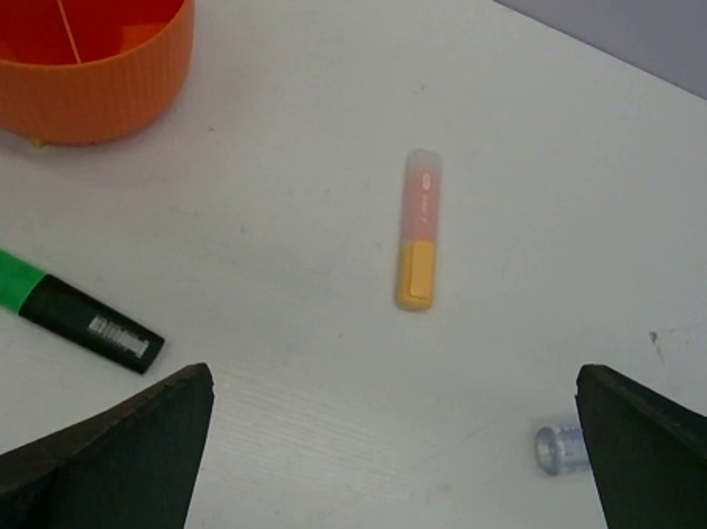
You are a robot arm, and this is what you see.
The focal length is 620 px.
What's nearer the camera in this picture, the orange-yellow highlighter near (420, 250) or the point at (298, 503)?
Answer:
The point at (298, 503)
